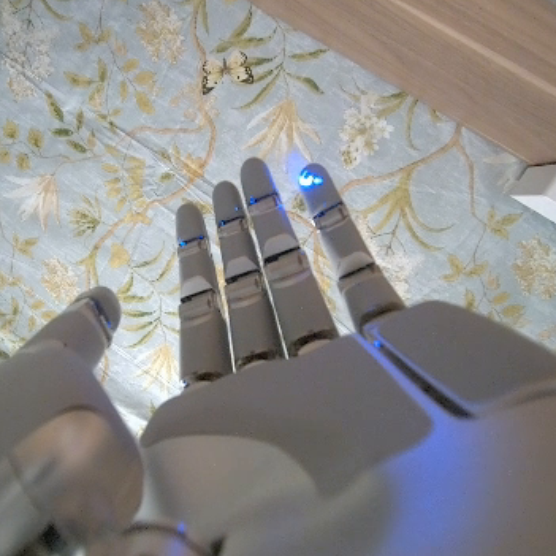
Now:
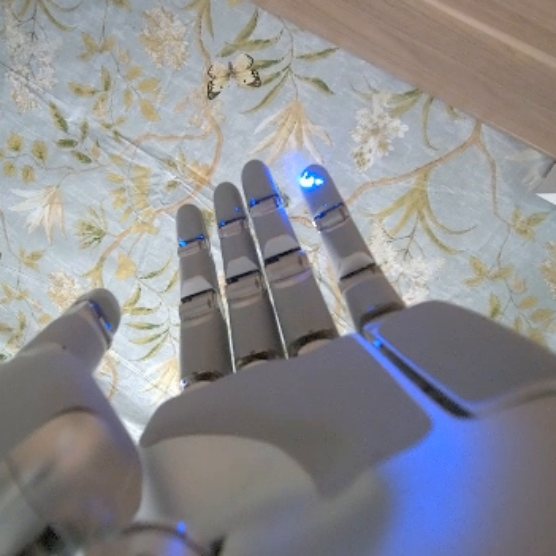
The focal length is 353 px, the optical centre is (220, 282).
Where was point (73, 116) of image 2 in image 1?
[69, 105]
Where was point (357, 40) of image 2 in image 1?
[346, 42]
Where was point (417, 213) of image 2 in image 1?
[400, 210]
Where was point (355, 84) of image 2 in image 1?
[344, 85]
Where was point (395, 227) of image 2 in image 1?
[378, 223]
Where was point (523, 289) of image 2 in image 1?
[496, 285]
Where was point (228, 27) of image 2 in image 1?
[224, 24]
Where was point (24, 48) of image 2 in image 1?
[20, 35]
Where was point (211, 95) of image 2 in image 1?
[205, 90]
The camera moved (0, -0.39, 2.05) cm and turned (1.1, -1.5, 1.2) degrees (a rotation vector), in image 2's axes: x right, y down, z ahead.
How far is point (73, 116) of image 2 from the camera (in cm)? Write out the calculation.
In image 1: (69, 105)
Lens distortion: small, but non-square pixels can throw off triangulation
Depth by eye ≈ 59.6 cm
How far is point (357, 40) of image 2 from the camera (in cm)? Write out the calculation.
In image 1: (346, 42)
Lens distortion: small, but non-square pixels can throw off triangulation
Depth by eye ≈ 46.4 cm
